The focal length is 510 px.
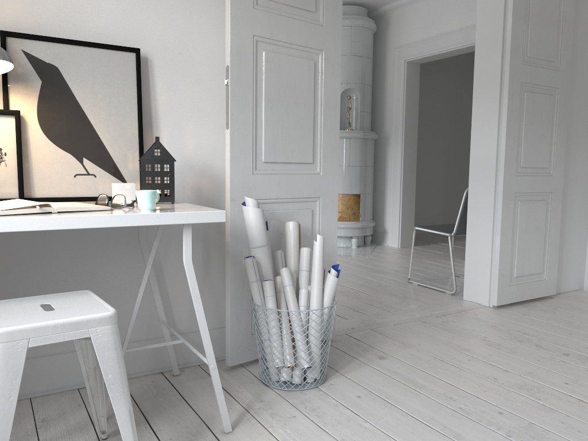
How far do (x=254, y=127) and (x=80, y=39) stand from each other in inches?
30.3

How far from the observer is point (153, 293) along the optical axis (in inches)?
84.9

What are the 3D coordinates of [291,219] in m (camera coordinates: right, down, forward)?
(-0.01, 0.00, 2.45)

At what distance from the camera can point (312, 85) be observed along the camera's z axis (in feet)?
8.07

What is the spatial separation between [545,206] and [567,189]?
376 mm

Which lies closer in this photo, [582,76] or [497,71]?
[497,71]

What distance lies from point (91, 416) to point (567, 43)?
3.65 metres

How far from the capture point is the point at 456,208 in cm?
759

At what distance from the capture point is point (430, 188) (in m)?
7.27

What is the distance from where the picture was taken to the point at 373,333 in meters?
2.84

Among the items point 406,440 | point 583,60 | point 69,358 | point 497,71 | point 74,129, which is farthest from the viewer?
point 583,60

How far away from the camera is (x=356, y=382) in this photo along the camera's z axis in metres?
2.20

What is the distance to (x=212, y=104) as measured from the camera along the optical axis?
230 centimetres

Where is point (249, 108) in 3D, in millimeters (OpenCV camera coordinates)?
(-196, -483, 2237)

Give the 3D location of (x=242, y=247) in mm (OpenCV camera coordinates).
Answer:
(-232, 130, 2274)

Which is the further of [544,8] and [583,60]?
[583,60]

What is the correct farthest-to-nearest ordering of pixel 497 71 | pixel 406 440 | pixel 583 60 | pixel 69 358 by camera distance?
pixel 583 60, pixel 497 71, pixel 69 358, pixel 406 440

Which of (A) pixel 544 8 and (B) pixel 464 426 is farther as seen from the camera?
(A) pixel 544 8

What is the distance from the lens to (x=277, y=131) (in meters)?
2.35

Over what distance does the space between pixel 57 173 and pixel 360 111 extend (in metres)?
4.34

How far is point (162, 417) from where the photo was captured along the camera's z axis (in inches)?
73.5

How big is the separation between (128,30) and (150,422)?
1531mm

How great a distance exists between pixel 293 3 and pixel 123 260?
1.39 metres
